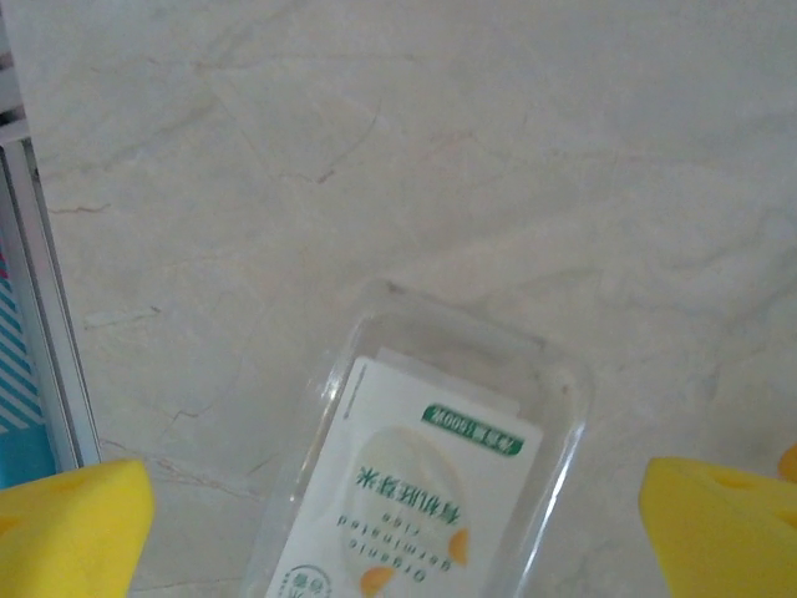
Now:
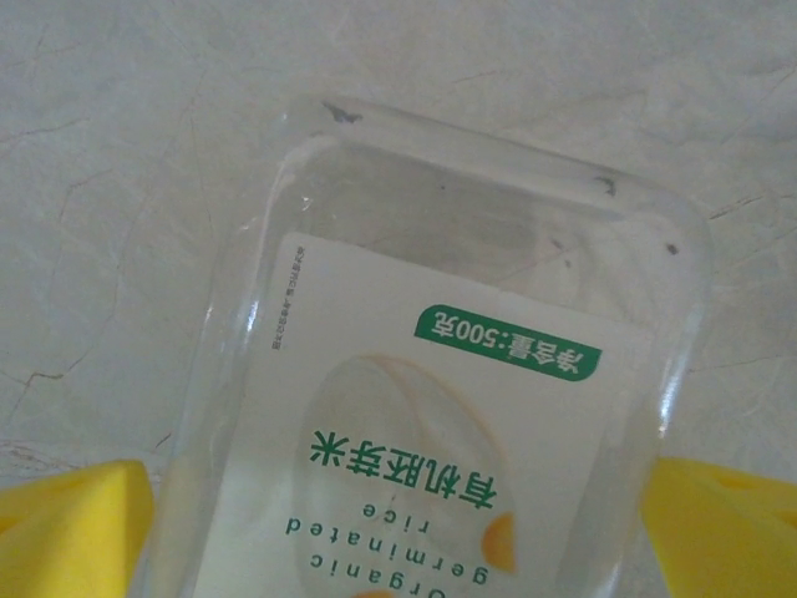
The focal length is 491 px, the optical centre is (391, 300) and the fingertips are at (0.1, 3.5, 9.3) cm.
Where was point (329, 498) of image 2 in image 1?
[364, 508]
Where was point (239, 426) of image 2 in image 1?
[319, 459]
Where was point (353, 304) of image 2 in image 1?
[389, 398]
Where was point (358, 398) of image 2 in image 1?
[387, 451]
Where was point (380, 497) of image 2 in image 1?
[393, 510]
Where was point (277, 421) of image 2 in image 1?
[340, 459]
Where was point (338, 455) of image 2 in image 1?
[371, 482]
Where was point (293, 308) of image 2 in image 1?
[357, 397]
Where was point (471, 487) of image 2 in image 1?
[445, 511]
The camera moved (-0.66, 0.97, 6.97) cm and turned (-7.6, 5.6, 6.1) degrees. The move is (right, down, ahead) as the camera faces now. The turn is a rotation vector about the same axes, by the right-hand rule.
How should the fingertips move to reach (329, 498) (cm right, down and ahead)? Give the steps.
Same point in image 1: (364, 508)
Lens distortion: small
Corrected for the turn = (364, 508) rotated by (7.6, -5.6, -6.1) degrees = (336, 440)
Shift in y = 440 − 498 = -58 px
Pixels from centre = 440 − 300 = 140 px
Depth = (focal length × move down − pixels from centre × move ahead) / shift = (491 × 0.97 − 140 × 6.97) / (-58) = (476.27 − 975.8) / (-58) = -499.53 / (-58) = 8.6 cm
Right of the camera = (x − centre x) × depth / focal length = (329 − 391) × 8.6 / 491 = -1.1 cm
Down from the camera = (y − centre y) × depth / focal length = (498 − 300) × 8.6 / 491 = 3.5 cm
Offset = (right, down, depth) − fingertips = (-1.1, 3.5, 8.6) − (0.1, 3.5, 9.3) = (-1.2, 0.0, -0.7) cm
Would closing now pinch that exact spot? yes
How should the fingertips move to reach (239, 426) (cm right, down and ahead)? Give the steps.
Same point in image 1: (319, 459)
Lens distortion: small
Corrected for the turn = (319, 459) rotated by (7.6, -5.6, -6.1) degrees = (286, 401)
Shift in x = 286 − 239 = 47 px
Pixels from centre = 286 − 391 = -105 px
Depth = (focal length × move right − pixels from centre × move ahead) / shift = (491 × (-0.66) − (-105) × 6.97) / 47 = (-324.06 − (-731.85)) / 47 = 407.79 / 47 = 8.7 cm
Right of the camera = (x − centre x) × depth / focal length = (239 − 391) × 8.7 / 491 = -2.7 cm
Down from the camera = (y − centre y) × depth / focal length = (426 − 300) × 8.7 / 491 = 2.2 cm
Offset = (right, down, depth) − fingertips = (-2.7, 2.2, 8.7) − (0.1, 3.5, 9.3) = (-2.8, -1.3, -0.6) cm
Would closing now pinch that exact spot? maybe
